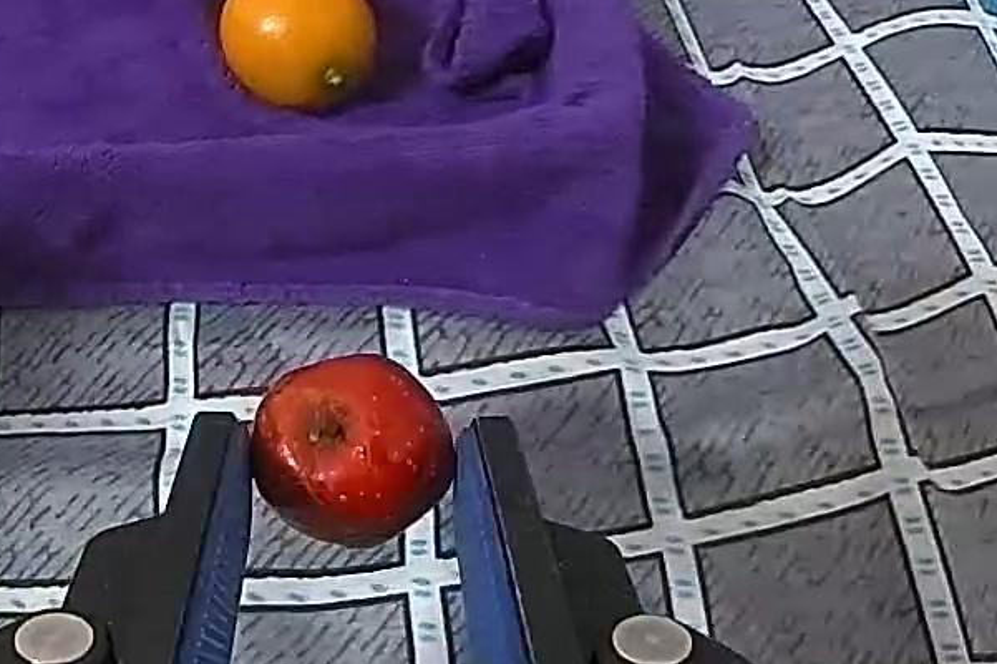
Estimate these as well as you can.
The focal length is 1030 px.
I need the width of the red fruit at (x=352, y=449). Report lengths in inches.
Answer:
about 0.9 in
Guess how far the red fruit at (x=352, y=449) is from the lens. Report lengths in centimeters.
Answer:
about 10.9 cm
